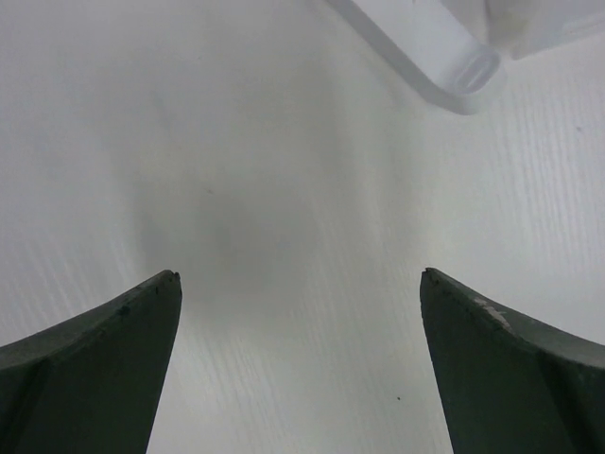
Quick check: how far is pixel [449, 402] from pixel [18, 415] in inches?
roughly 4.2 inches
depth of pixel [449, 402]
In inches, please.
roughly 4.7 inches
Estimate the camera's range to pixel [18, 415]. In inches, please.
roughly 2.5 inches
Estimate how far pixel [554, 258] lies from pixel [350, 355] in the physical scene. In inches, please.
roughly 5.1 inches
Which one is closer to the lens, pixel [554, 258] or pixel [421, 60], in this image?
pixel [421, 60]
